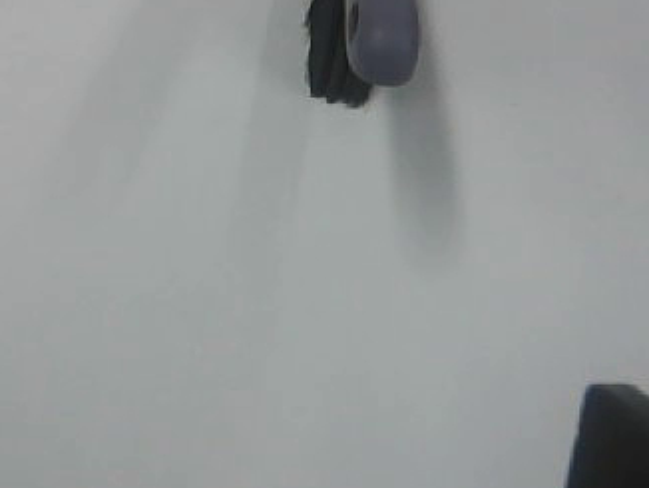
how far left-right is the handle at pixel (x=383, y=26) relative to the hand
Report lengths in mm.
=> right: 62
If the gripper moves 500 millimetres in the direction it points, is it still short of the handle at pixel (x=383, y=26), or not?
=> no
